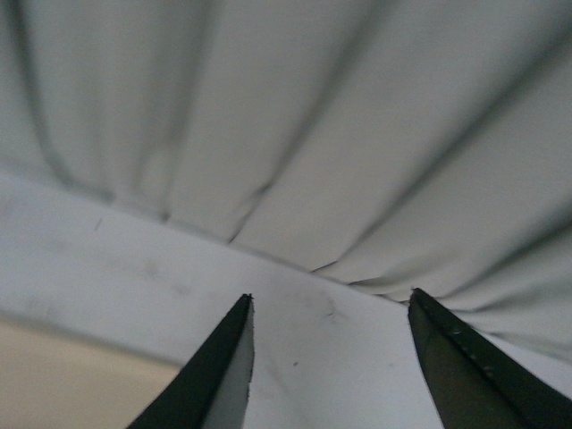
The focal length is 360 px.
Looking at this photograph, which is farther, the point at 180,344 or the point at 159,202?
the point at 159,202

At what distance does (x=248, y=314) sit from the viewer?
9.0 centimetres

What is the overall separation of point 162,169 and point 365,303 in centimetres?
26.0

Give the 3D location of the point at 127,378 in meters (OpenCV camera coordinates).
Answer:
(-0.120, 0.121, 0.267)

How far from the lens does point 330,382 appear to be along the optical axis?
34.0 centimetres

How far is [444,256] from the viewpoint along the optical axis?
1.006 ft

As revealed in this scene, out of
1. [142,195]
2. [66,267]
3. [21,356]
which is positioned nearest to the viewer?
[21,356]

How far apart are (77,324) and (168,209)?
0.125 meters

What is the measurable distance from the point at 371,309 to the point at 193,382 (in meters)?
0.361

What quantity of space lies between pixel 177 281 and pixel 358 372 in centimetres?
20.2

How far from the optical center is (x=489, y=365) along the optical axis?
7.0cm

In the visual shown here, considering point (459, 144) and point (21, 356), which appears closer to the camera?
point (459, 144)

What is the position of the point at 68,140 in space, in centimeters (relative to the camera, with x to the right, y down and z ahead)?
(-18.6, -6.7, 30.1)

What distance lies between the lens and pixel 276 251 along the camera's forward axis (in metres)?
0.379

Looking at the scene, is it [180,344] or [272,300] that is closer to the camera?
[180,344]

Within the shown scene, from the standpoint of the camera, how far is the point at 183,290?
31.8 centimetres

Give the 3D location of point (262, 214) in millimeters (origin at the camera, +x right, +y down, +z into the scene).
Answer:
(-24, -4, 354)

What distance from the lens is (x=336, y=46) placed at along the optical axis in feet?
0.589

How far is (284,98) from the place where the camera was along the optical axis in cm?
21.5

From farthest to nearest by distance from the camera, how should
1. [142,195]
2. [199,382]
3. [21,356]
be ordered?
[142,195] → [21,356] → [199,382]

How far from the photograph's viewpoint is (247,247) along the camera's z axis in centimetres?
36.5

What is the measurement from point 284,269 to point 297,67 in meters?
0.225

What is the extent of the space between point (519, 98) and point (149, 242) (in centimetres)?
29.4
